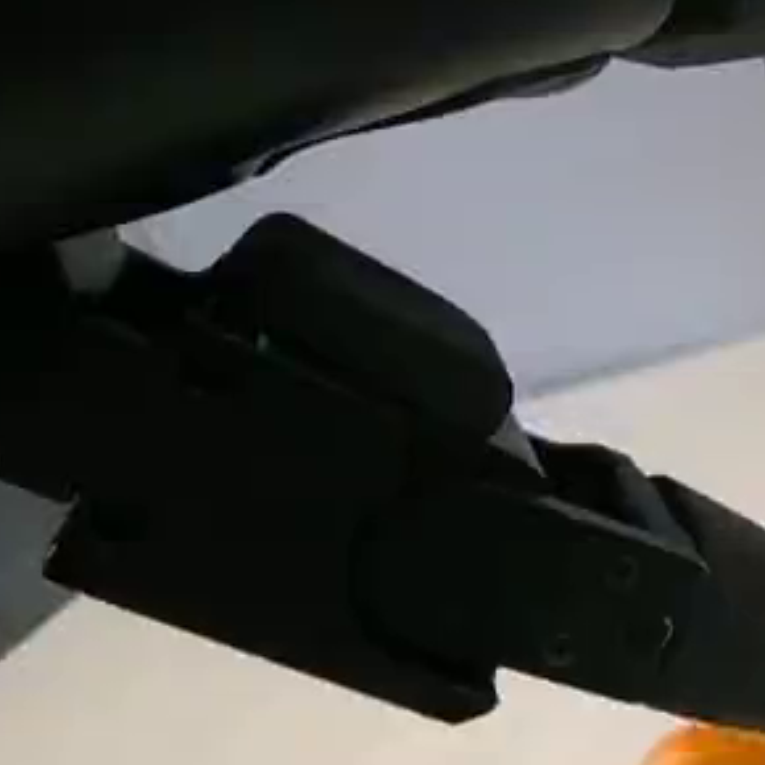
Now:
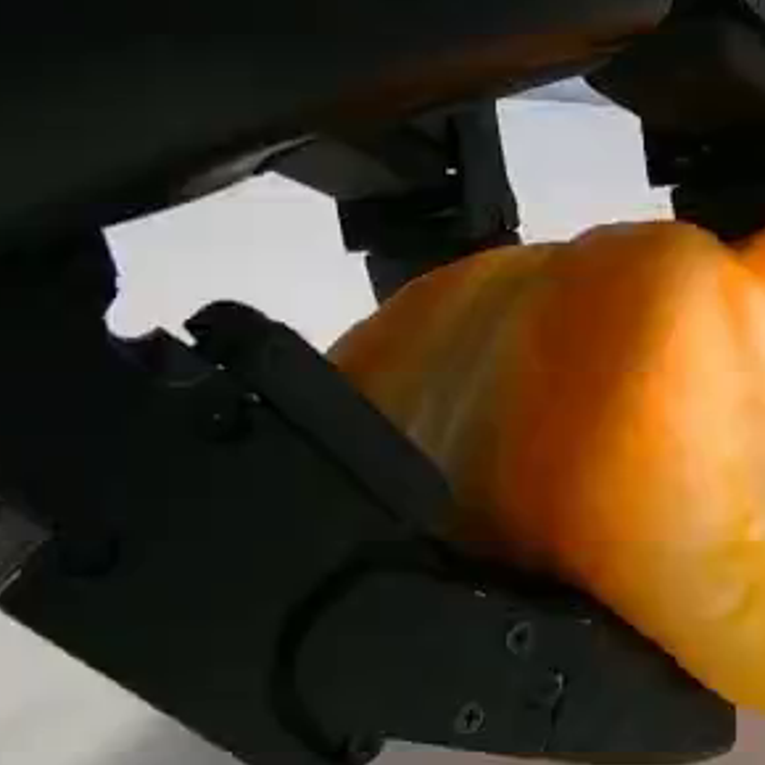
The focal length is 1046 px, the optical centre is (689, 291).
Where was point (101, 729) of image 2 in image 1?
out of view
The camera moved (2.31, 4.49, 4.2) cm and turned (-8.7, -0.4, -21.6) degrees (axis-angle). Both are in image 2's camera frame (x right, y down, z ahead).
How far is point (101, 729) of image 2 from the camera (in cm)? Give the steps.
In image 1: out of view, so can't triangulate
Depth by eye ≈ 16.5 cm
